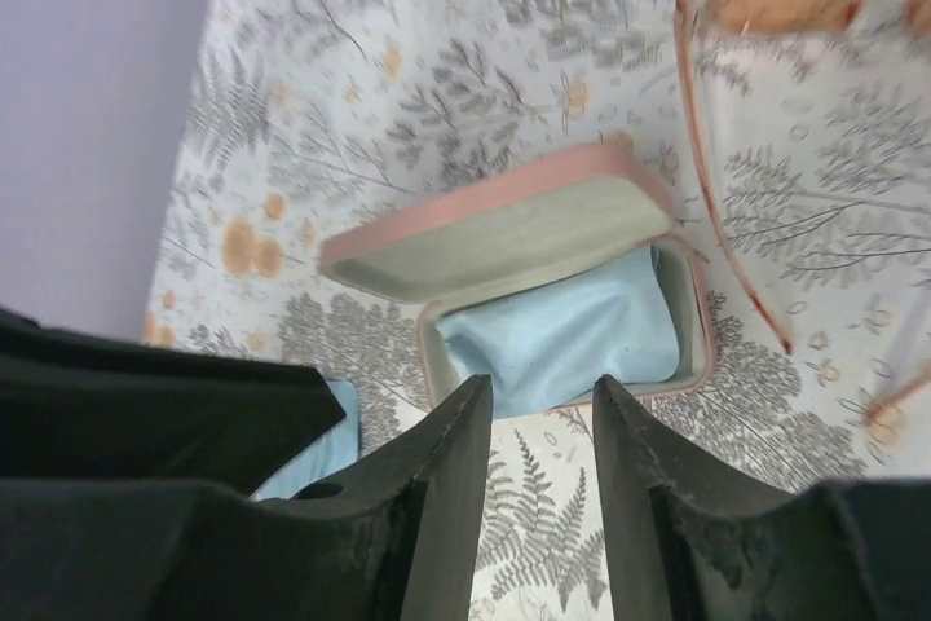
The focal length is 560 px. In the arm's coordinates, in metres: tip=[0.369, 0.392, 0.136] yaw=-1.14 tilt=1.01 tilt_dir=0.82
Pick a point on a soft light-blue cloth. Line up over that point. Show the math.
Soft light-blue cloth: pixel (581, 329)
Spot straight below the gripper: (677, 362)
Gap right in the picture ≈ -0.044 m
Gap up in the picture ≈ 0.016 m
Picture right, in the arm's axes = (cos(yaw), sin(yaw)) = (cos(-1.14), sin(-1.14)) = (0.418, -0.909)
Picture up, in the arm's axes = (-sin(yaw), cos(yaw)) = (0.909, 0.418)
Move = gap right × picture right + gap up × picture up = -0.044 × (0.418, -0.909) + 0.016 × (0.909, 0.418) = (-0.004, 0.047) m
Goal = tip + move = (0.369, 0.392) + (-0.004, 0.047) = (0.365, 0.439) m
Length of the move = √((-0.004)² + 0.047²) = 0.047 m
Lined up before moving (within 0.02 m)? 0.047 ≥ 0.02, so no
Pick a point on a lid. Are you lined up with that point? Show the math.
Lid: pixel (539, 223)
Spot straight below the gripper: (677, 362)
Gap right in the picture ≈ -0.040 m
Gap up in the picture ≈ 0.058 m
Picture right, in the arm's axes = (cos(yaw), sin(yaw)) = (cos(-1.14), sin(-1.14)) = (0.418, -0.909)
Picture up, in the arm's axes = (-sin(yaw), cos(yaw)) = (0.909, 0.418)
Move = gap right × picture right + gap up × picture up = -0.040 × (0.418, -0.909) + 0.058 × (0.909, 0.418) = (0.036, 0.061) m
Goal = tip + move = (0.369, 0.392) + (0.036, 0.061) = (0.405, 0.453) m
Length of the move = √(0.036² + 0.061²) = 0.071 m
Lined up (within 0.02 m)? 0.071 ≥ 0.02, so no
